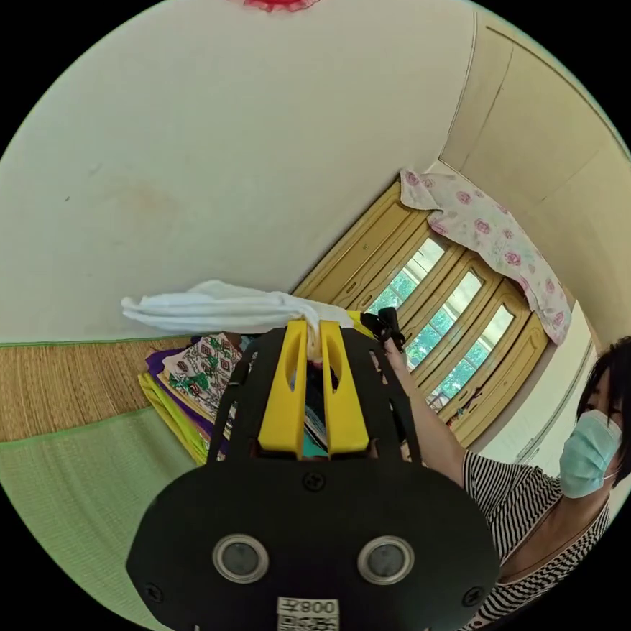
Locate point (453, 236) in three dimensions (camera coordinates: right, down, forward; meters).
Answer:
(1.104, -0.653, 1.343)

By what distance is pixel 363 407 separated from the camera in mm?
71

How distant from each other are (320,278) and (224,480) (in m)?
1.694

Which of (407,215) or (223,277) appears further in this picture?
(407,215)

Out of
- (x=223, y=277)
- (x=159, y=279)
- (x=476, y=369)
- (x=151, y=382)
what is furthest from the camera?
(x=476, y=369)

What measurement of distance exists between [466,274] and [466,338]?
1.721 ft

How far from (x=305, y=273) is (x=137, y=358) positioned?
138.6 centimetres

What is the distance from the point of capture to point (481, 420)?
1217mm

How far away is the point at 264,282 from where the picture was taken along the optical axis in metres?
1.349

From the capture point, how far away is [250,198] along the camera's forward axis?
0.768 m

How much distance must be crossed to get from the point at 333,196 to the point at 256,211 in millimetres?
570

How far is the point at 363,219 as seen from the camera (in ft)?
5.342

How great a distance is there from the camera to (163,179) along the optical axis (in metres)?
0.439

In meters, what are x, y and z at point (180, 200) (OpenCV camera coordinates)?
(-0.464, -0.404, 0.545)

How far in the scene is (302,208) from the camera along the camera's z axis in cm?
105.8

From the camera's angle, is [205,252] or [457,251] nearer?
[205,252]

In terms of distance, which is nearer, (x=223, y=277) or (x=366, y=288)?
(x=223, y=277)

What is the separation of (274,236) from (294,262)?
0.395 m

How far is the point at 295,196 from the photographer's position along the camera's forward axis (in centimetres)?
95.2

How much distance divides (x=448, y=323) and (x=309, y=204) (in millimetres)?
1333

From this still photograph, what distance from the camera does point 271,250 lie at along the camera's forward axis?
115.9 cm

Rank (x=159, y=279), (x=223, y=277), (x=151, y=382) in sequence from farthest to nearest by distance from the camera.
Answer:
(x=223, y=277), (x=159, y=279), (x=151, y=382)

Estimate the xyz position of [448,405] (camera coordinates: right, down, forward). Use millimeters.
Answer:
(1085, 718, 1333)
